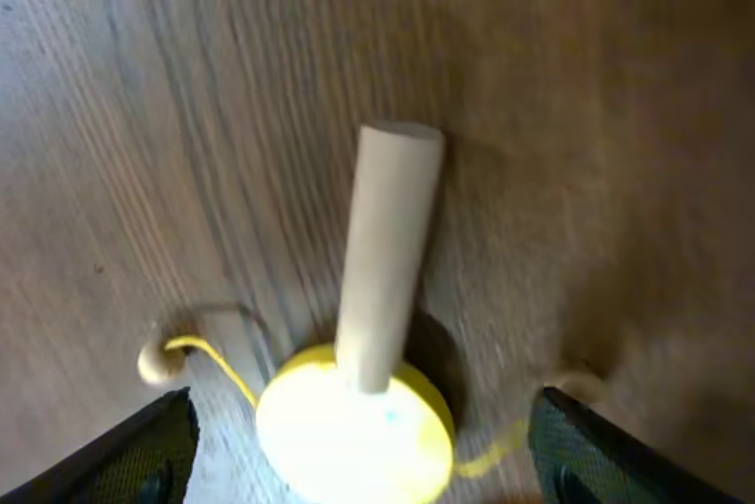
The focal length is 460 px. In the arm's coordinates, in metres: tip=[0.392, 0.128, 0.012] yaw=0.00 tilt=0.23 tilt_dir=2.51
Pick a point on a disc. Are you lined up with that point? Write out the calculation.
Disc: pixel (357, 447)
Going straight down, the gripper lands at: (371, 387)
Error right in the picture ≈ -0.004 m
Error up in the picture ≈ -0.021 m
Picture right, in the arm's axes = (cos(yaw), sin(yaw)) = (cos(0.00), sin(0.00)) = (1.000, 0.000)
Picture up, in the arm's axes = (-sin(yaw), cos(yaw)) = (0.000, 1.000)
Move = error right × picture right + error up × picture up = -0.004 × (1.000, 0.000) + (-0.021) × (0.000, 1.000) = (-0.004, -0.021) m
Target = tip + move = (0.392, 0.128) + (-0.004, -0.021) = (0.388, 0.107) m
Length of the move = √((-0.004)² + (-0.021)²) = 0.021 m
Lined up (within 0.02 m)? 0.021 ≥ 0.02, so no
